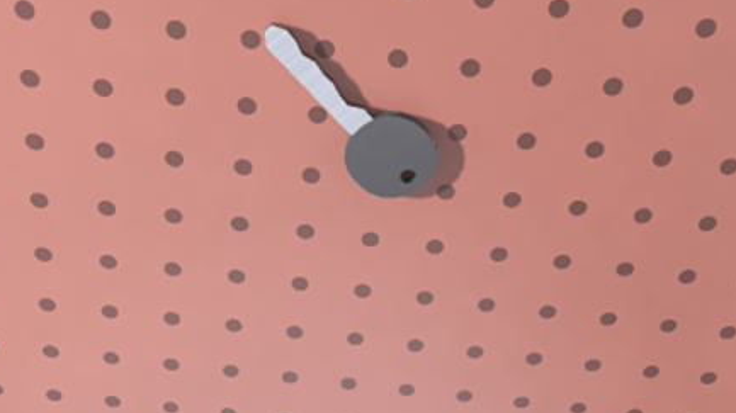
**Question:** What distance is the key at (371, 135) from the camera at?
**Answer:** 21.9 cm or so.

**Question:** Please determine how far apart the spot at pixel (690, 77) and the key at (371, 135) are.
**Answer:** About 7.4 cm apart.

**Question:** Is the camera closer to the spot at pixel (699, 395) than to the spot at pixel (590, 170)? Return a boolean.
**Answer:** false

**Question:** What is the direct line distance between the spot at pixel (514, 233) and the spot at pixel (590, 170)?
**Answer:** The distance is about 2.5 cm.

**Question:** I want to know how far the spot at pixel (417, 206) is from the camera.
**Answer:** The depth is 23.3 cm.

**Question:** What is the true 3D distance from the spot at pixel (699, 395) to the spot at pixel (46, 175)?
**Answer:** Close to 18.7 cm.

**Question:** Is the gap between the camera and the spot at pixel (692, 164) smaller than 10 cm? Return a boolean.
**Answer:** false

